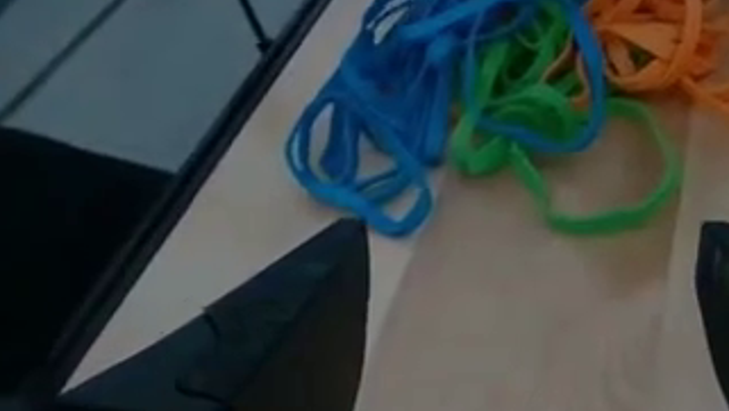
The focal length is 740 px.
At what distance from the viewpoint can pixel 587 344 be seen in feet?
0.66

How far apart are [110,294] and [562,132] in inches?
7.39

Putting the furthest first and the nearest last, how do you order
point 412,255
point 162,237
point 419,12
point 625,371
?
point 162,237, point 419,12, point 412,255, point 625,371

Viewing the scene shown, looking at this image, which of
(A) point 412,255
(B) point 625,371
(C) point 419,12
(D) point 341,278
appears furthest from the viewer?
(C) point 419,12

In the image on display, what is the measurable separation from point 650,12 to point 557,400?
0.474 feet

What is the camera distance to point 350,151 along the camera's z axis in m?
0.29

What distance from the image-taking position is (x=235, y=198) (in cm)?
31.8

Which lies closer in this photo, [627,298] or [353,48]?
[627,298]

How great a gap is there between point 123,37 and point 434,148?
2178 millimetres

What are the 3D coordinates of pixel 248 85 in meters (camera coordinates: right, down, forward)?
(-0.058, -0.062, 0.380)

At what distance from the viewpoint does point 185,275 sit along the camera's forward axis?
299 millimetres

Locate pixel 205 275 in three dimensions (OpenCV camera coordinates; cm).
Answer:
(-5.9, 2.6, 29.3)

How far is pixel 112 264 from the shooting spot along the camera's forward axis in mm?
324

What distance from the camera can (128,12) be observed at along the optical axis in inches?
93.53

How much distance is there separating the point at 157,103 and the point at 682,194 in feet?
5.88

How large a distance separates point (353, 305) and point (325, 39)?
300 millimetres

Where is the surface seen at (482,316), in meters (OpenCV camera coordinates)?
(0.036, 0.033, 0.224)

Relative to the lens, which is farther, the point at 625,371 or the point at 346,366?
the point at 625,371

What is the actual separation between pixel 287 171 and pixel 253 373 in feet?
0.82

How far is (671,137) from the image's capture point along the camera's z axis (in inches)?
9.32

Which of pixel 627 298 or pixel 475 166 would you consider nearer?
pixel 627 298

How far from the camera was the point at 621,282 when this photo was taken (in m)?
0.21

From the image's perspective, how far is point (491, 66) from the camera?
0.26 metres
